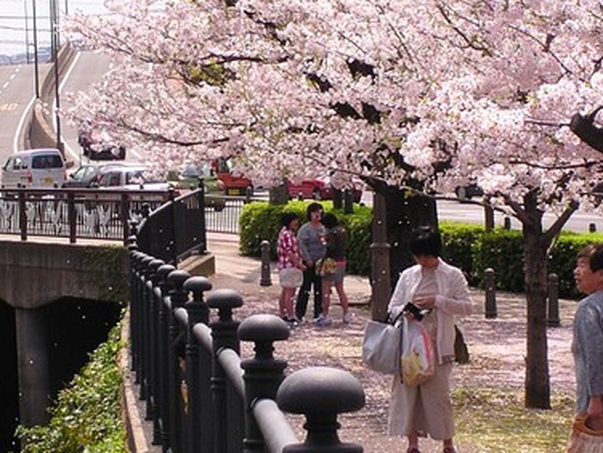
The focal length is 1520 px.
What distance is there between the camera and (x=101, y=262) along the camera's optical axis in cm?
2584

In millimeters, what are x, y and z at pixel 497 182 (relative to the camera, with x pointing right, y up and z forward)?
(1689, 380, 13198)

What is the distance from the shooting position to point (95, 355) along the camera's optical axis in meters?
20.0

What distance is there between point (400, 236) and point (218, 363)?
52.7 ft

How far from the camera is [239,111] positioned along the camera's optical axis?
21.7 meters

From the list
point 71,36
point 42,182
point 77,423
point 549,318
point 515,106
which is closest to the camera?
point 515,106

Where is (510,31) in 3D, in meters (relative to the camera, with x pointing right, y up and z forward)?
(1.61, 1.50, 11.82)

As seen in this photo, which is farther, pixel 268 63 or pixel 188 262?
pixel 188 262

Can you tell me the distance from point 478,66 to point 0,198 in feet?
59.8

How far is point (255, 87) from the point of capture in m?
20.8

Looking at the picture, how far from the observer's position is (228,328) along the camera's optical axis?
5638mm

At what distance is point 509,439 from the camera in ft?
41.4

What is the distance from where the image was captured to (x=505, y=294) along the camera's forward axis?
2797 centimetres

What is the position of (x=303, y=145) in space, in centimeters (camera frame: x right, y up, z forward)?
(3, 104, 1948)

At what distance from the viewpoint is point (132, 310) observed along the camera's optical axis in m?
15.0

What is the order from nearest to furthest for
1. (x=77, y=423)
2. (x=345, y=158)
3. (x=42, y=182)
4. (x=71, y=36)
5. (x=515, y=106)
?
1. (x=515, y=106)
2. (x=77, y=423)
3. (x=345, y=158)
4. (x=71, y=36)
5. (x=42, y=182)

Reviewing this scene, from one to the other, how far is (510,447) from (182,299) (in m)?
4.86

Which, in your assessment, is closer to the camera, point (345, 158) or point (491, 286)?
point (345, 158)

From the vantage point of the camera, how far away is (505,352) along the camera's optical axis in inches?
775

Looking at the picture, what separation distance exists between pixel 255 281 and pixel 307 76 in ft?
31.4

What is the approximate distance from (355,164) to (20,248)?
10570 millimetres

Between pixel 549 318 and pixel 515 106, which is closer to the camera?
pixel 515 106

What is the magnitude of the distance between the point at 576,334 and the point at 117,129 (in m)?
19.1
